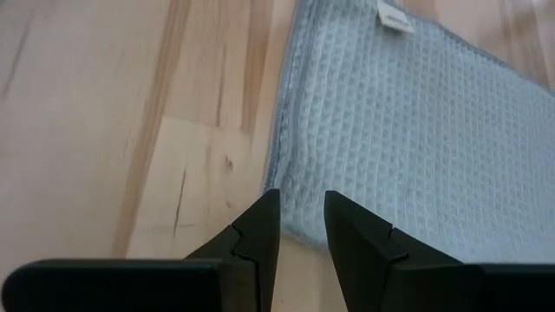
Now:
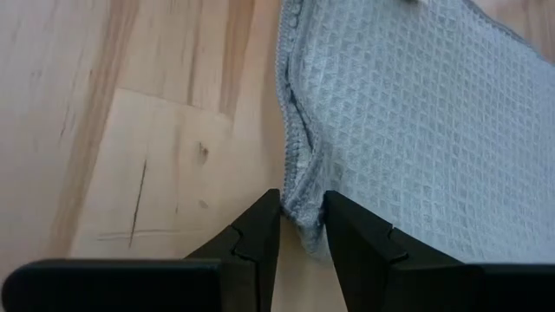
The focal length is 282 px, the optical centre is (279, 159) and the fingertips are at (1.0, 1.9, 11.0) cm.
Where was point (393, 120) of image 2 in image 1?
[386, 137]
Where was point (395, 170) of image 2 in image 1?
[389, 178]
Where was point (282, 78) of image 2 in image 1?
[282, 109]
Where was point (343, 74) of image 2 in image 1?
[341, 100]
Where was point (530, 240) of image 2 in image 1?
[523, 241]
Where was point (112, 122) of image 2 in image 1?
[160, 141]
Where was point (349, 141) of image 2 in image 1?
[346, 155]
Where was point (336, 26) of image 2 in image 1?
[334, 62]
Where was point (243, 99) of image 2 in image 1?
[259, 123]
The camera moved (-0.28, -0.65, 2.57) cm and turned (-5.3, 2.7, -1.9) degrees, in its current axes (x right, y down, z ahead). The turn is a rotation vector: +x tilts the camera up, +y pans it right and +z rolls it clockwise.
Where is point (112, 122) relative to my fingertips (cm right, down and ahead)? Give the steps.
Match in image 1: (160, 141)
Lens distortion: small
Without the rotation = (160, 141) rotated by (5.3, -2.7, 1.9) degrees = (144, 110)
Shift in x = 144 - 112 = 32 px
Pixels from centre = 144 - 279 = -135 px
Depth = (focal length * move right - pixels from centre * move ahead) / shift = (282 * (-0.28) - (-135) * 2.57) / 32 = (-78.96 - (-346.95)) / 32 = 267.99 / 32 = 8.4 cm
Right of the camera = (x - centre x) * depth / focal length = (112 - 279) * 8.4 / 282 = -5.0 cm
Down from the camera = (y - centre y) * depth / focal length = (122 - 159) * 8.4 / 282 = -1.1 cm
Offset = (right, down, depth) - fingertips = (-5.0, -1.1, 8.4) - (1.0, 1.9, 11.0) = (-6.0, -3.0, -2.6) cm
If I closed now, would that point be between the fingertips? no
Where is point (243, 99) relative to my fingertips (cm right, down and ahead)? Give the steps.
Match in image 1: (259, 123)
Lens distortion: small
Without the rotation = (259, 123) rotated by (5.3, -2.7, 1.9) degrees = (247, 95)
Shift in x = 247 - 243 = 4 px, too small to triangulate
Estimated depth: about 11.0 cm
Right of the camera = (x - centre x) * depth / focal length = (243 - 279) * 11.0 / 282 = -1.4 cm
Down from the camera = (y - centre y) * depth / focal length = (99 - 159) * 11.0 / 282 = -2.3 cm
Offset = (right, down, depth) - fingertips = (-1.4, -2.3, 11.0) - (1.0, 1.9, 11.0) = (-2.4, -4.2, 0.0) cm
If I closed now, would that point be between the fingertips? no
